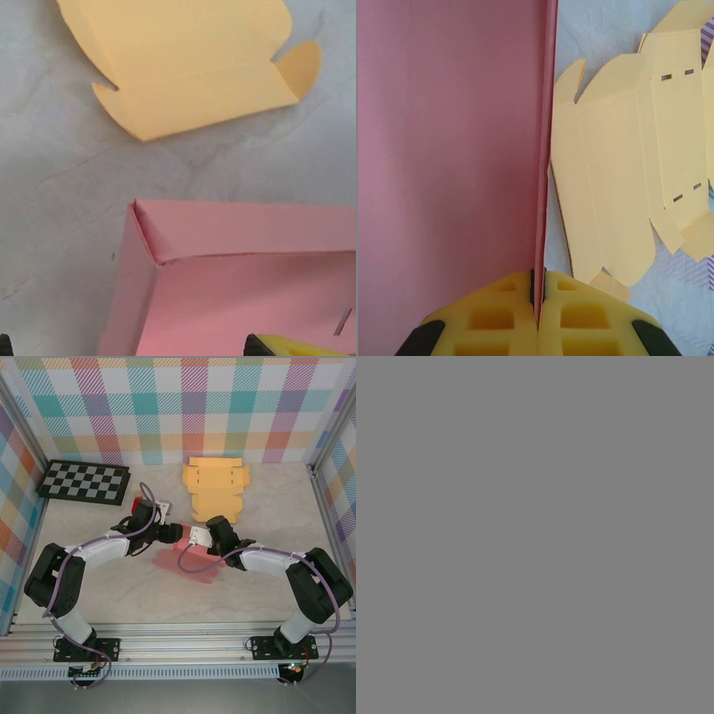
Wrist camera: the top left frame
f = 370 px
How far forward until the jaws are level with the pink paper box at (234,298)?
7.5 cm
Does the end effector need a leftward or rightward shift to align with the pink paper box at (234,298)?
right
